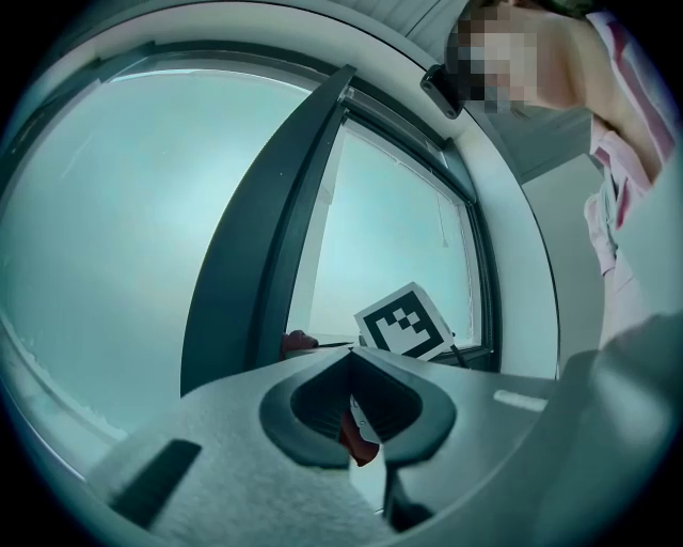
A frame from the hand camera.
how far away is the spot at 320,205 from the camera in this shot -> Along the camera's viewing axis, the spot at 320,205 is 38.1cm out.
Between the spot at 347,241 and the spot at 428,369, how far is it? -> The spot at 428,369 and the spot at 347,241 sit about 34.7cm from each other.
Need depth of the spot at 438,205 from the camera. -> In this image, the depth of the spot at 438,205 is roughly 66.3cm.
how much further is the spot at 280,342 than the spot at 428,369 from the cam -> Taking the spot at 428,369 as the reference, the spot at 280,342 is farther away by 13.2cm.
